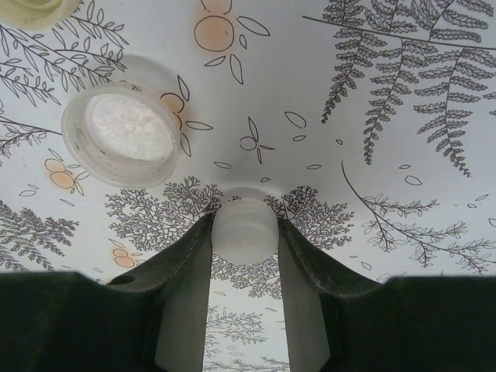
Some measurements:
Turn the image upside down: which of the small white bottle cap located at column 243, row 225 or the wider whitish cap located at column 125, row 136 would now appear higher?
A) the small white bottle cap
B) the wider whitish cap
Answer:
A)
To slide the wider whitish cap located at column 125, row 136 away from the centre of the photo, which side of it should I push, right or left?
A) left
B) right
Answer:
B)
Which way, right or left in the camera's view, would the small white bottle cap located at column 243, row 225 move if kicked on the side turned away from the wider whitish cap located at column 125, row 136?
A) left
B) right
Answer:
A)
